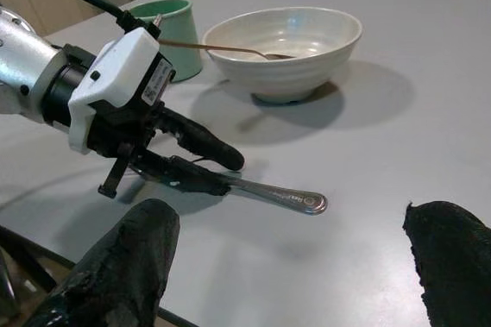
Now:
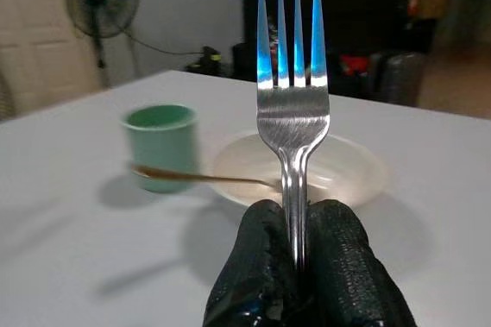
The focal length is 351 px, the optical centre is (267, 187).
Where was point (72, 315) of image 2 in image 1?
[110, 167]
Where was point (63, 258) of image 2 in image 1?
hidden
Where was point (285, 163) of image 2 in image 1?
moved
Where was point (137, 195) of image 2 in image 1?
hidden
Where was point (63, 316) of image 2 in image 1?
[103, 168]
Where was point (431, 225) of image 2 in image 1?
[413, 78]
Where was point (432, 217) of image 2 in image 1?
[414, 73]
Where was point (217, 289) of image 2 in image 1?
on the gripper
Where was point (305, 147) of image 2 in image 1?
moved
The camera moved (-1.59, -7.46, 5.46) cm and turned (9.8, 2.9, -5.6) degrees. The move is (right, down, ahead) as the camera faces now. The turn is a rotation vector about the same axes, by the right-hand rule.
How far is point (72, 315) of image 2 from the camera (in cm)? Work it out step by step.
Same point in image 1: (110, 167)
Lens distortion: small
Without the rotation = (110, 167) rotated by (-9.8, -2.9, 5.6) degrees = (88, 211)
Parallax in y = 211 - 315 = -104 px
Pixels from centre = 211 - 187 = 24 px
Depth = (focal length * move down - pixels from centre * move ahead) / parallax = (351 * (-7.46) - 24 * 5.46) / (-104) = (-2618.46 - 131.04) / (-104) = -2749.5 / (-104) = 26.4 cm
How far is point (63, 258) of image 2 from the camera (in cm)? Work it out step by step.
Same point in image 1: hidden, so can't triangulate
Depth by eye: about 31.2 cm
